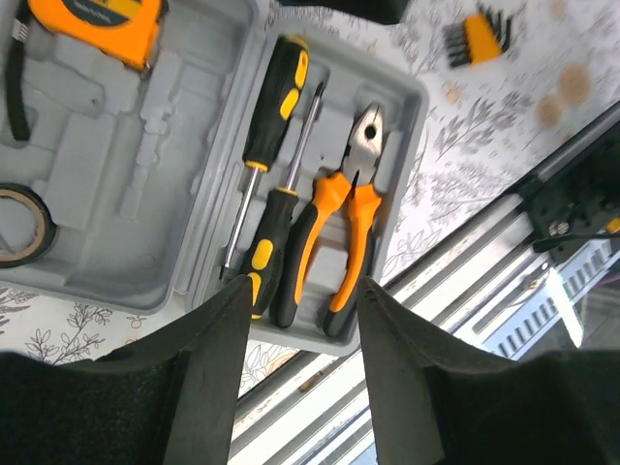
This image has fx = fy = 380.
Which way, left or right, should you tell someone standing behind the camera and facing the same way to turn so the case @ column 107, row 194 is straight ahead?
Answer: left
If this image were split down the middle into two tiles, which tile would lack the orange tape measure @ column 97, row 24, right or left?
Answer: right
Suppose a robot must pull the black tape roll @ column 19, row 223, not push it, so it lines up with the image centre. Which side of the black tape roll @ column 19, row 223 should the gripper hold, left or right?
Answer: right
